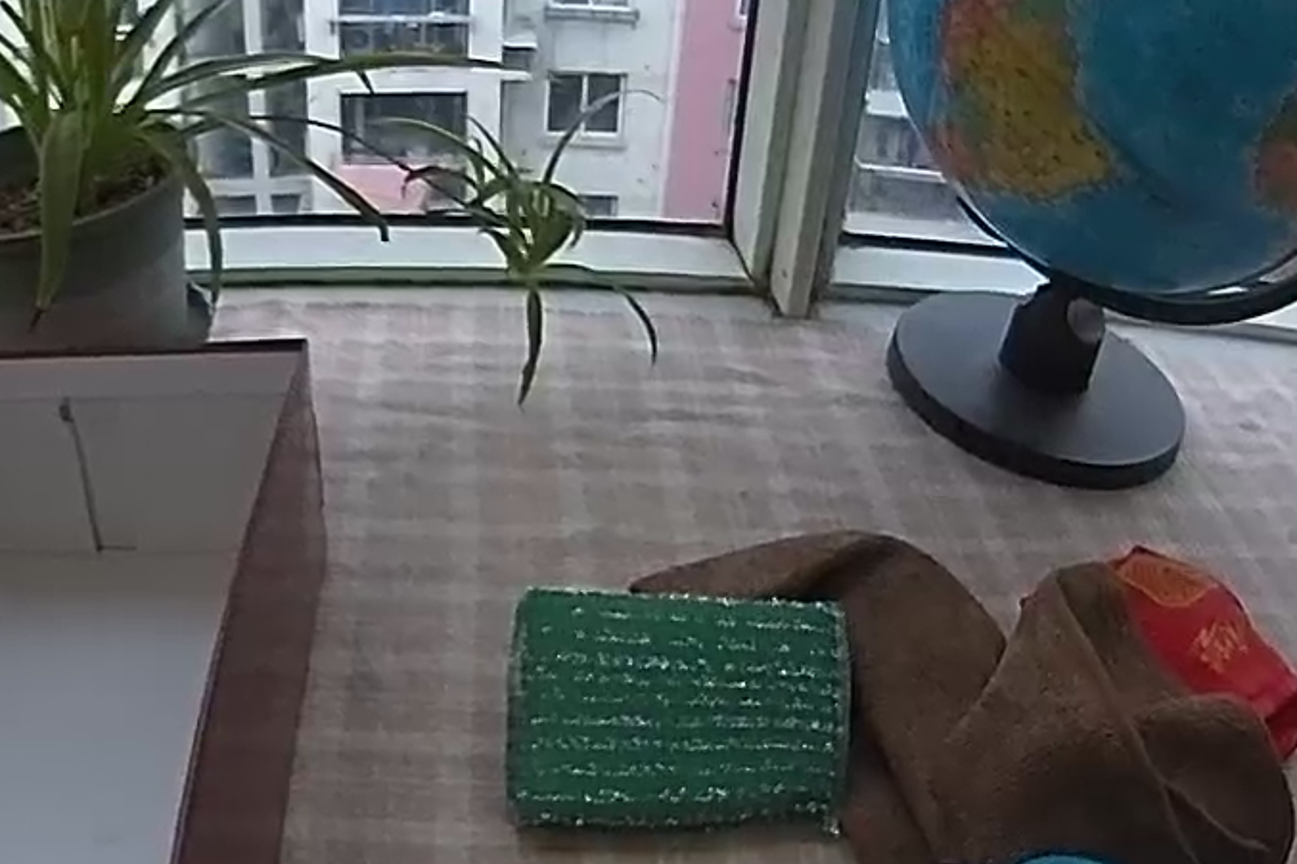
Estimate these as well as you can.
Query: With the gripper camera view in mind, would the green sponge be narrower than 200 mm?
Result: Yes
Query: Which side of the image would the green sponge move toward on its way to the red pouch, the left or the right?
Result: Right
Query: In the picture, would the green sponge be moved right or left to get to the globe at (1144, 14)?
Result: Right
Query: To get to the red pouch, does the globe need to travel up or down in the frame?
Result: Down
